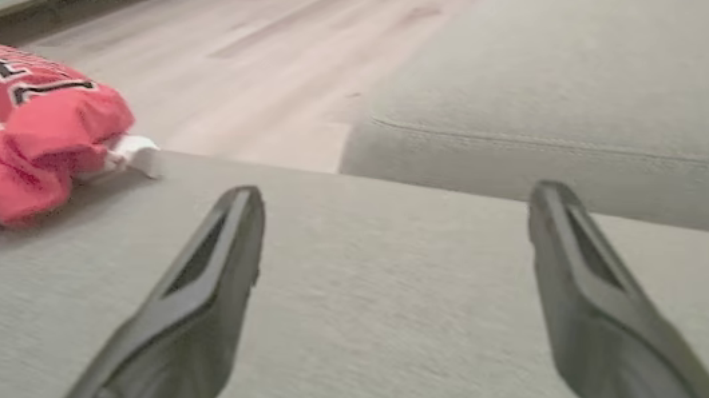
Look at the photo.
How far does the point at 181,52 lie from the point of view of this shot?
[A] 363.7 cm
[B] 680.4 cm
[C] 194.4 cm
C
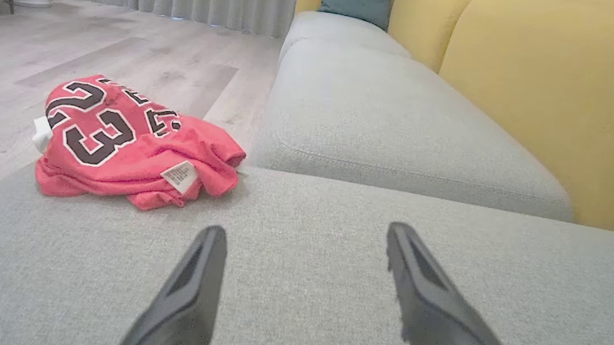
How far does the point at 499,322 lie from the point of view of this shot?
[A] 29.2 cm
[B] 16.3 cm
A
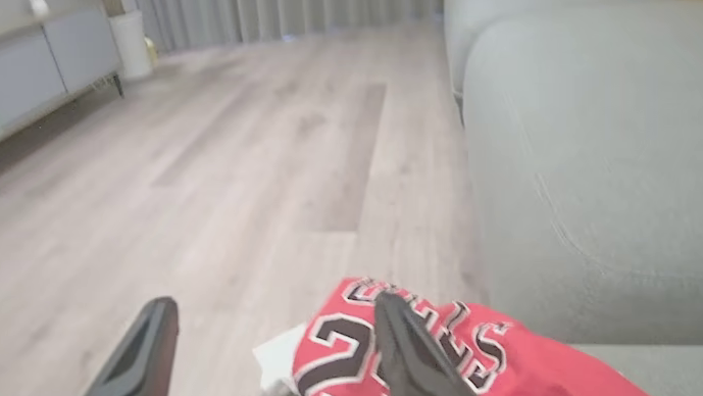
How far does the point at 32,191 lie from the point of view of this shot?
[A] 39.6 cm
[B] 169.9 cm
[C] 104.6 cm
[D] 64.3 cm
B
